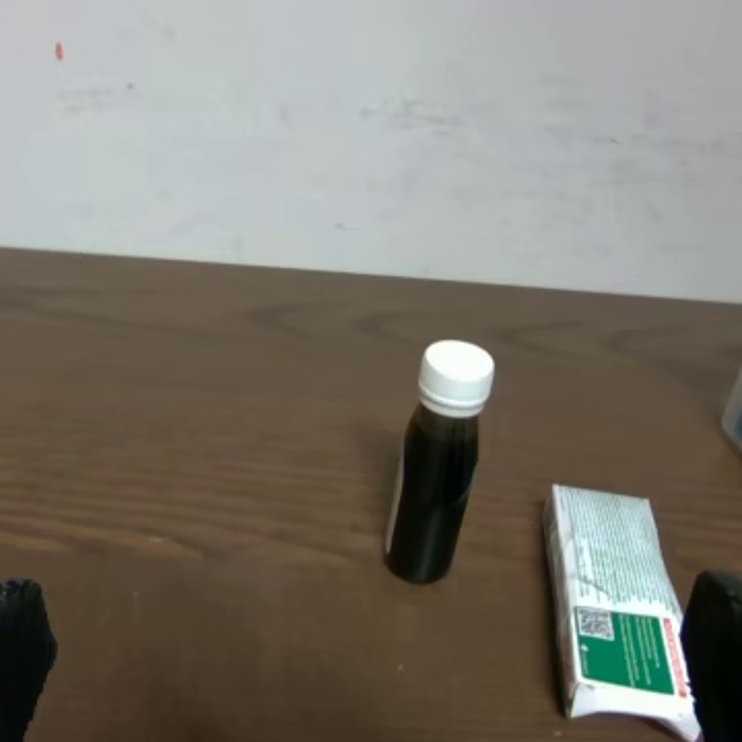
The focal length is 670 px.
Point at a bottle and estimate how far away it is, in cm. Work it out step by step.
Position in the image: (440, 452)
Endpoints: (403, 455), (475, 469)
Size in the image = sqrt((475 - 403)**2 + (469 - 455)**2) = 73 px
Real size ~ 3.2 cm
Distance = focal length * real size / size in the image = 670 * 3.2 / 73 = 29.4 cm
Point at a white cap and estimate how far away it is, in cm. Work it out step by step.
Position in the image: (458, 361)
Endpoints: (446, 415), (464, 343)
Size in the image = sqrt((464 - 446)**2 + (415 - 343)**2) = 74 px
Real size ~ 3.1 cm
Distance = focal length * real size / size in the image = 670 * 3.1 / 74 = 28.1 cm
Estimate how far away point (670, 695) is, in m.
0.244
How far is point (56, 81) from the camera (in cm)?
52.5
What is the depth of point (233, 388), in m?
0.440
